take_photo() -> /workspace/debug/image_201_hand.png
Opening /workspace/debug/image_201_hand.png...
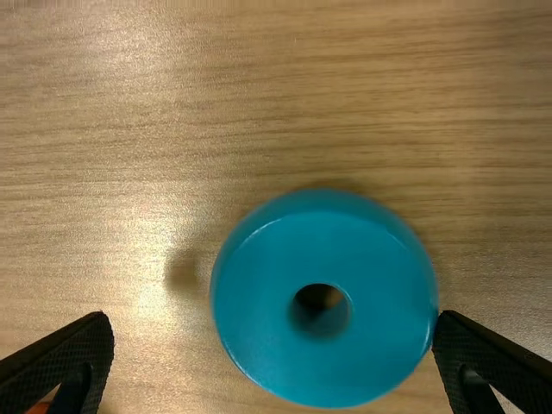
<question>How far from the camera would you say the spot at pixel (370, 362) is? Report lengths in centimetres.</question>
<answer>About 8.6 centimeters from the camera.</answer>
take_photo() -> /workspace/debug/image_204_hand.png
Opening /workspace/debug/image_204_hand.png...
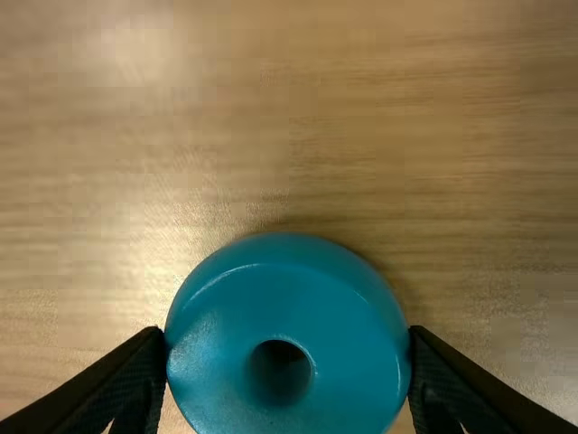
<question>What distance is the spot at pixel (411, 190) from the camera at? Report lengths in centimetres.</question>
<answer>9.2 centimeters from the camera.</answer>
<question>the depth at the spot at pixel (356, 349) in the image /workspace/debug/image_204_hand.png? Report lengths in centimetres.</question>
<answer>The camera is 7.9 centimeters from the spot at pixel (356, 349) in the image /workspace/debug/image_204_hand.png.</answer>
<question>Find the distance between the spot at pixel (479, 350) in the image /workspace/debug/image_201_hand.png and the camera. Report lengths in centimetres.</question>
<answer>I'd say 7.3 centimeters.</answer>
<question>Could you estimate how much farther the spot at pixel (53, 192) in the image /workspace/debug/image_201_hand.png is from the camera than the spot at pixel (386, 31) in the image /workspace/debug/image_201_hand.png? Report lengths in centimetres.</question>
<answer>Close to 2.3 centimeters.</answer>
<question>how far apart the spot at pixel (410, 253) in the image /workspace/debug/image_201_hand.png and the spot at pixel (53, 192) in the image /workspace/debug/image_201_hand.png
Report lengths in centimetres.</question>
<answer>It comes to 11.2 centimeters.</answer>
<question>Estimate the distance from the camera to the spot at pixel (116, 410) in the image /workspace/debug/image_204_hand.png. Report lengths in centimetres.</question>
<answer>The spot at pixel (116, 410) in the image /workspace/debug/image_204_hand.png sits about 6.4 centimeters away.</answer>
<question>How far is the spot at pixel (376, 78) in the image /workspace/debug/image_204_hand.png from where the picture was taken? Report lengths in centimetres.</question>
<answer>It's 8.8 centimeters away.</answer>
